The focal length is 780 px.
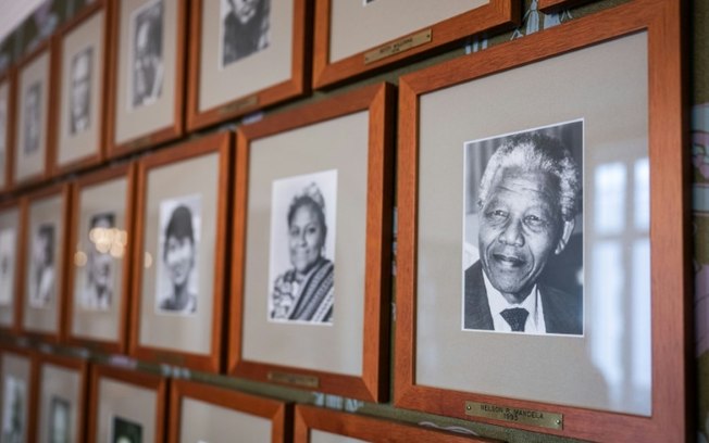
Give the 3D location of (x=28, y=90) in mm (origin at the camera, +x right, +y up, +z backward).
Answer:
(-827, 333, -1984)

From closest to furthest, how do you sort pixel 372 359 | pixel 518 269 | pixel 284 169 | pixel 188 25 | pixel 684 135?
pixel 684 135, pixel 518 269, pixel 372 359, pixel 284 169, pixel 188 25

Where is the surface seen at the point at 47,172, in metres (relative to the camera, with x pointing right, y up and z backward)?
(-0.71, 0.11, -1.81)

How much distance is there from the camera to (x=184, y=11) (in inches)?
51.9

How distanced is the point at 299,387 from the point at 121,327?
1.84 feet

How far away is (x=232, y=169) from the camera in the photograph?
1.19m

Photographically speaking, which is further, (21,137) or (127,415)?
(21,137)

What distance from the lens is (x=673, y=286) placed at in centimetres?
63

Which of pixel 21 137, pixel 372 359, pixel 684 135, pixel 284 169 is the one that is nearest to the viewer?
pixel 684 135

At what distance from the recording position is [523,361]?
751 millimetres

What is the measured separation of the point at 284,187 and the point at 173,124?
347 millimetres

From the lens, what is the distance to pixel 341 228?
97 centimetres

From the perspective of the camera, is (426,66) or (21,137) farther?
(21,137)

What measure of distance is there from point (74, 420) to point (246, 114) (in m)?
0.84

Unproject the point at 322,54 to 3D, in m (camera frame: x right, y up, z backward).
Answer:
(-0.04, 0.22, -1.01)

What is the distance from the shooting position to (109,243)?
153 centimetres

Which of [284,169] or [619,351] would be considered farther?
[284,169]

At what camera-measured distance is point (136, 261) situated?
4.68 feet

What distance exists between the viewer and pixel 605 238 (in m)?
0.69

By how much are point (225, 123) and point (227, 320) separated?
309mm

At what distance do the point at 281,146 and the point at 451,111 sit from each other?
32 centimetres

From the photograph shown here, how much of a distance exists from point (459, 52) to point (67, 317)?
3.85 feet

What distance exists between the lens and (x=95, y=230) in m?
1.59
